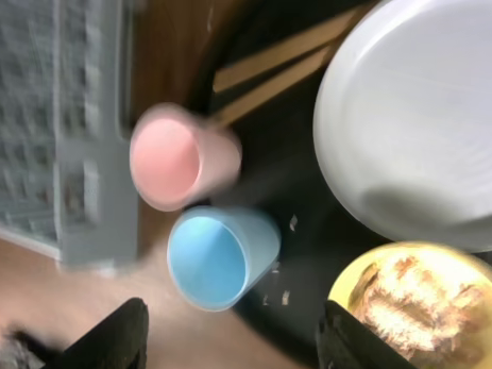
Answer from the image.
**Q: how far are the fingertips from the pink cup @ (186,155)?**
242 mm

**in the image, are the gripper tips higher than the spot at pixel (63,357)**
yes

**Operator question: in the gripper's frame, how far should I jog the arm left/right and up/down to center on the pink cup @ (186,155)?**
left 42 mm, then down 34 mm

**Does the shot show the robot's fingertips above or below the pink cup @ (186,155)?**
below

